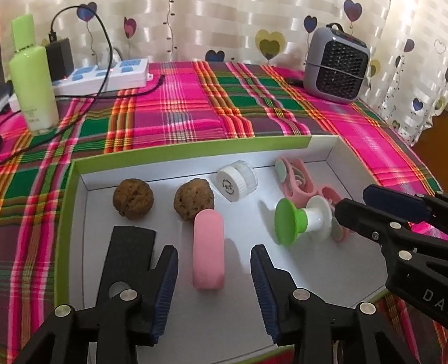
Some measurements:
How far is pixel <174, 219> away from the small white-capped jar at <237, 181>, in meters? 0.052 meters.
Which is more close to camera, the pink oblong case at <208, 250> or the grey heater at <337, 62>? The pink oblong case.
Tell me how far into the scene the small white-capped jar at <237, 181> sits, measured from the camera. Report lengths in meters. 0.156 meters.
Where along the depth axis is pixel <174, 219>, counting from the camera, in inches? 6.2 inches.
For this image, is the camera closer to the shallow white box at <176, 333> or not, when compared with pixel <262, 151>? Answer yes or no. Yes.
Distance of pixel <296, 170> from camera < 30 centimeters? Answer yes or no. Yes.
